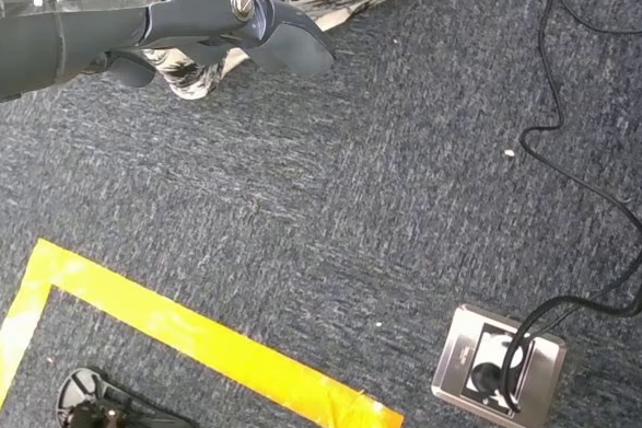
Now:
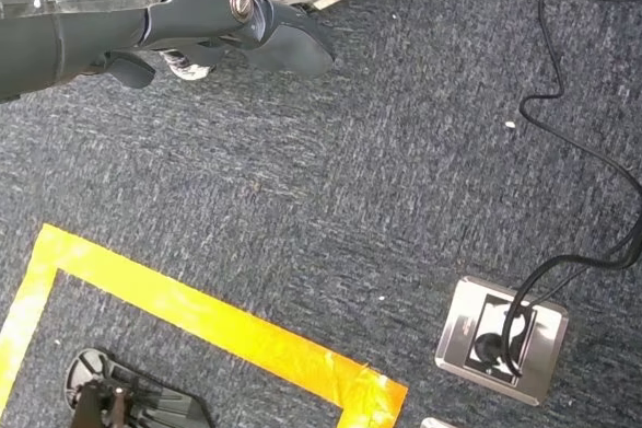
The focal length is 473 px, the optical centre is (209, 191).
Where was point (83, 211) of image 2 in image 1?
[79, 227]
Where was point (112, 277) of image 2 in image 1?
[107, 295]
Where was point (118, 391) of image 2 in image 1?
[111, 413]
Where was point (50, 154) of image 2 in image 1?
[47, 169]
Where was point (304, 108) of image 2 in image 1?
[304, 130]
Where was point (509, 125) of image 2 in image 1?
[508, 153]
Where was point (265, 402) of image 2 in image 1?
[259, 427]
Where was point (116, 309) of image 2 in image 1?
[110, 328]
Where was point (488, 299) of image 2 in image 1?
[485, 328]
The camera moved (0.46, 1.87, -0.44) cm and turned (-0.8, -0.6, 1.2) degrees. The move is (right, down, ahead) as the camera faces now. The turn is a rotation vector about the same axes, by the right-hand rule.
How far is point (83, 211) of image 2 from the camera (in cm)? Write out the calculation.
In image 1: (79, 227)
Lens distortion: small
Without the rotation = (79, 227) rotated by (0.8, 0.6, -1.2) degrees = (85, 223)
Parallax in y = 223 - 211 = 12 px
Pixels from centre = 223 - 191 = 32 px
Depth = (focal length · move down - pixels from centre · move ahead) / parallax = (473 · 1.87 - 32 · (-0.44)) / 12 = (884.51 - (-14.08)) / 12 = 898.59 / 12 = 74.9 cm
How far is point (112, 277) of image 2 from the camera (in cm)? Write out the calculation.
In image 1: (107, 295)
Lens distortion: small
Without the rotation = (107, 295) rotated by (0.8, 0.6, -1.2) degrees = (115, 290)
Parallax in y = 290 - 277 = 13 px
Pixels from centre = 290 - 191 = 99 px
Depth = (focal length · move down - pixels from centre · move ahead) / parallax = (473 · 1.87 - 99 · (-0.44)) / 13 = (884.51 - (-43.56)) / 13 = 928.07 / 13 = 71.4 cm
